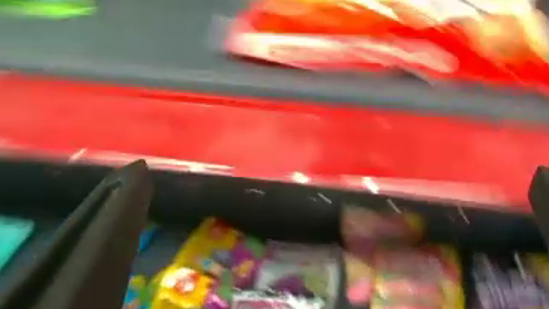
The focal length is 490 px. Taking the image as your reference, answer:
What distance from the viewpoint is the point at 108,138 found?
0.265 meters

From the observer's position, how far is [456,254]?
66.5 cm

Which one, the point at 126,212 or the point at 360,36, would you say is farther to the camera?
the point at 360,36

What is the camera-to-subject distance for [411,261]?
64.6cm

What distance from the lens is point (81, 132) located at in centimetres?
26.6

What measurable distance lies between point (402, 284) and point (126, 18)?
17.93 inches

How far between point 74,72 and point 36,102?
0.083ft

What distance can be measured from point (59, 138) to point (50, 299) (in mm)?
201

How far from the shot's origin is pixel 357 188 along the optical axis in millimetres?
247

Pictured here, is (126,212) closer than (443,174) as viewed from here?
Yes

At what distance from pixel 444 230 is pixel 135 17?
0.519 metres

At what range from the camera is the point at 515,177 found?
23.6 cm

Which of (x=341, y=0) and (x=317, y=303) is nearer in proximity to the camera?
(x=341, y=0)

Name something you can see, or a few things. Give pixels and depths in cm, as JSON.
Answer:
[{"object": "red bag", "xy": [398, 2], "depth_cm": 25.8}]

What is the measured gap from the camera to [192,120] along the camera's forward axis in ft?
0.841

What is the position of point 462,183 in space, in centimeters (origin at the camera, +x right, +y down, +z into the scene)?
(9.4, 1.5, 24.0)

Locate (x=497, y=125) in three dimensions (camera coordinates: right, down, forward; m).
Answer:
(0.107, -0.014, 0.235)

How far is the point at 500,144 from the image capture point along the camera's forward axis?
235mm
